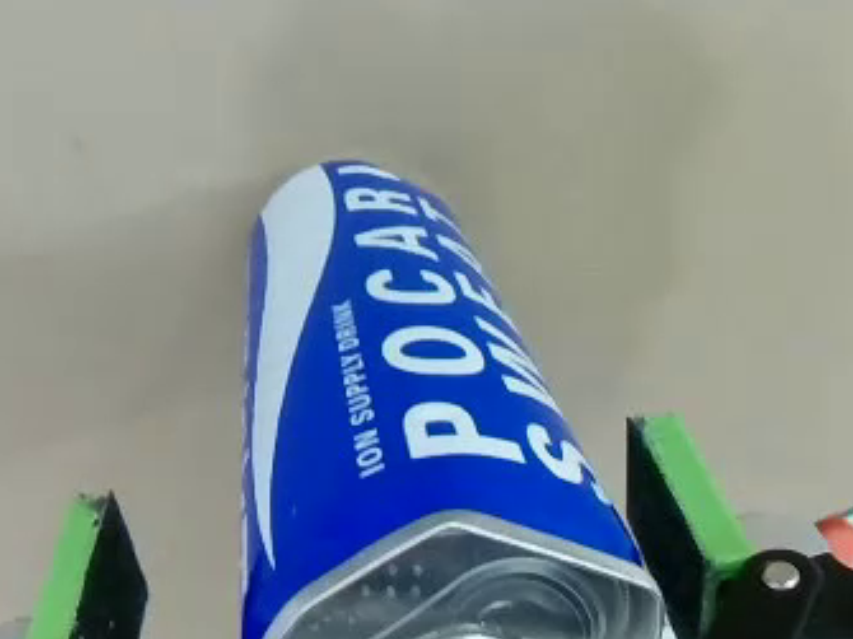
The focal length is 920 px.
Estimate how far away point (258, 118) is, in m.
0.22
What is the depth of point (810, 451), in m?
0.27
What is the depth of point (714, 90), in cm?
22.6
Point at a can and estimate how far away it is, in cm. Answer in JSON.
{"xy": [454, 607], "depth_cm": 9.7}
